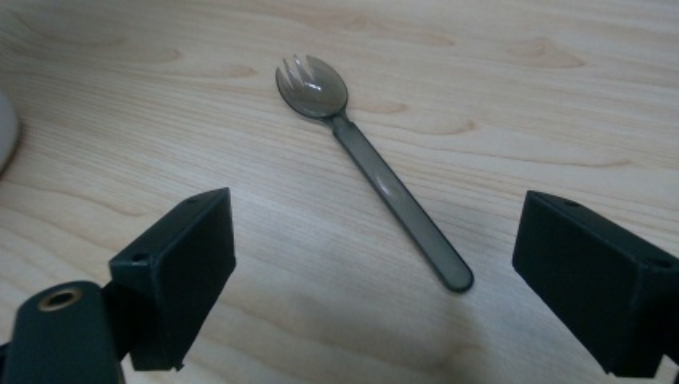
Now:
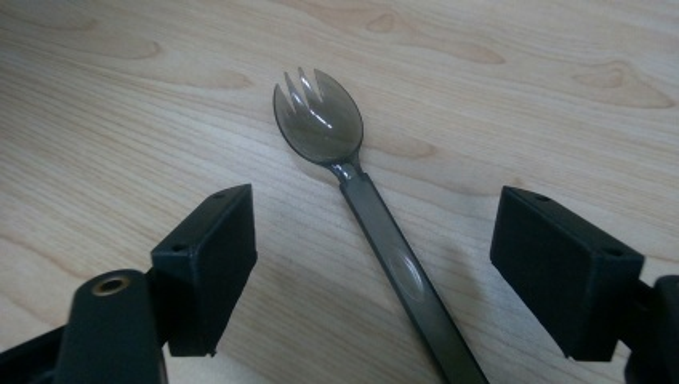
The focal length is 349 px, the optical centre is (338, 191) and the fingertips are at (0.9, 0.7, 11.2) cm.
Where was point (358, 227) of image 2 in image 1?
[351, 162]
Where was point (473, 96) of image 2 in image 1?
[431, 69]
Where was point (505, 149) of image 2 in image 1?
[459, 102]
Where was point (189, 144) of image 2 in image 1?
[210, 117]
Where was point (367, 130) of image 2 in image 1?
[351, 95]
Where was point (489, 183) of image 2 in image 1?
[449, 125]
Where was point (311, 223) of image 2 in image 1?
[312, 162]
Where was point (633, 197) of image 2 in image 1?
[558, 127]
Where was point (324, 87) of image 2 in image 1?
[313, 64]
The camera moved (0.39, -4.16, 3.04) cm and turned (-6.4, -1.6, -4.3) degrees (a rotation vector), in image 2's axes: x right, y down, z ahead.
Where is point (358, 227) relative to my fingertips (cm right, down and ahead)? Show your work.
Same point in image 1: (351, 162)
Lens distortion: small
Without the rotation = (351, 162) rotated by (6.4, 1.6, 4.3) degrees = (365, 124)
Parallax in y = 124 − 227 = -103 px
Pixels from centre = 124 − 191 = -67 px
Depth = (focal length × move down − pixels from centre × move ahead) / parallax = (349 × (-4.16) − (-67) × 3.04) / (-103) = (-1451.84 − (-203.68)) / (-103) = -1248.16 / (-103) = 12.1 cm
Right of the camera = (x − centre x) × depth / focal length = (358 − 338) × 12.1 / 349 = 0.7 cm
Down from the camera = (y − centre y) × depth / focal length = (227 − 191) × 12.1 / 349 = 1.2 cm
From the fingertips = (right, down, depth) − fingertips = (0.7, 1.2, 12.1) − (0.9, 0.7, 11.2) = (-0.2, 0.5, 0.9) cm
Between the fingers? maybe
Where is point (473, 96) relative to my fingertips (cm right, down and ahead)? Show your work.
Same point in image 1: (431, 69)
Lens distortion: small
Without the rotation = (431, 69) rotated by (6.4, 1.6, 4.3) degrees = (457, 30)
Parallax in y = 30 − 96 = -66 px
Pixels from centre = 30 − 191 = -161 px
Depth = (focal length × move down − pixels from centre × move ahead) / parallax = (349 × (-4.16) − (-161) × 3.04) / (-66) = (-1451.84 − (-489.44)) / (-66) = -962.4 / (-66) = 14.6 cm
Right of the camera = (x − centre x) × depth / focal length = (473 − 338) × 14.6 / 349 = 5.6 cm
Down from the camera = (y − centre y) × depth / focal length = (96 − 191) × 14.6 / 349 = -4.0 cm
From the fingertips = (right, down, depth) − fingertips = (5.6, -4.0, 14.6) − (0.9, 0.7, 11.2) = (4.7, -4.7, 3.4) cm
Between the fingers? no
